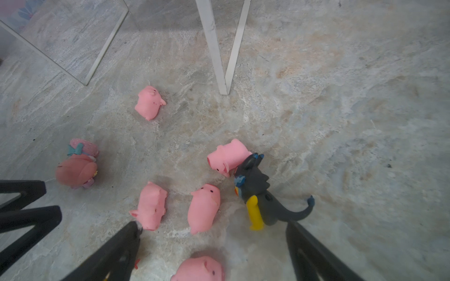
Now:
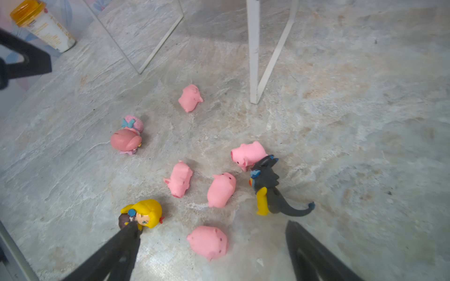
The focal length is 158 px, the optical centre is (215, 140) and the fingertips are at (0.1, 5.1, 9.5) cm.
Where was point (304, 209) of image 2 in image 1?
[303, 209]
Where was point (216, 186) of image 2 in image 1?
[196, 205]
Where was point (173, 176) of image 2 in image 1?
[140, 205]
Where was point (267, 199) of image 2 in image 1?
[259, 209]
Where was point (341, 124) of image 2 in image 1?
[323, 100]
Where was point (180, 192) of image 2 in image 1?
[153, 223]
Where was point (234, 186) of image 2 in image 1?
[219, 200]
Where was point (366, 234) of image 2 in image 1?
[375, 219]
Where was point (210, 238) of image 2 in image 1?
[200, 275]
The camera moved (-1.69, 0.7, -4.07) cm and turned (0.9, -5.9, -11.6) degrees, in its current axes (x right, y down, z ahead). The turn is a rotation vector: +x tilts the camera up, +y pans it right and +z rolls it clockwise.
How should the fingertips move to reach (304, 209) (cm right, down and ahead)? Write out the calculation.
In image 1: (303, 209)
Lens distortion: small
With the camera's turn undone = (303, 209) rotated by (-0.9, 5.9, 11.6) degrees = (309, 236)
Shift in y = 236 - 209 = 27 px
Pixels from centre = 236 - 140 = 96 px
Depth = (focal length · move down - pixels from centre · move ahead) / shift = (158 · 0.7 - 96 · (-4.07)) / 27 = (110.6 - (-390.72)) / 27 = 501.32 / 27 = 18.6 cm
Right of the camera ≈ 10.5 cm
Down from the camera ≈ 7.6 cm
From the fingertips = (right, down, depth) - fingertips = (10.5, 7.6, 18.6) - (0.1, 5.1, 9.5) = (10.4, 2.5, 9.1) cm
Between the fingers? no
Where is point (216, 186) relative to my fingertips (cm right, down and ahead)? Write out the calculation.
In image 1: (196, 205)
Lens distortion: small
With the camera's turn undone = (196, 205) rotated by (-0.9, 5.9, 11.6) degrees = (199, 204)
Shift in y = 204 - 186 = 18 px
Pixels from centre = 204 - 140 = 64 px
Depth = (focal length · move down - pixels from centre · move ahead) / shift = (158 · 0.7 - 64 · (-4.07)) / 18 = (110.6 - (-260.48)) / 18 = 371.08 / 18 = 20.6 cm
Right of the camera ≈ 0.2 cm
Down from the camera ≈ 5.6 cm
From the fingertips = (right, down, depth) - fingertips = (0.2, 5.6, 20.6) - (0.1, 5.1, 9.5) = (0.1, 0.5, 11.1) cm
Between the fingers? no
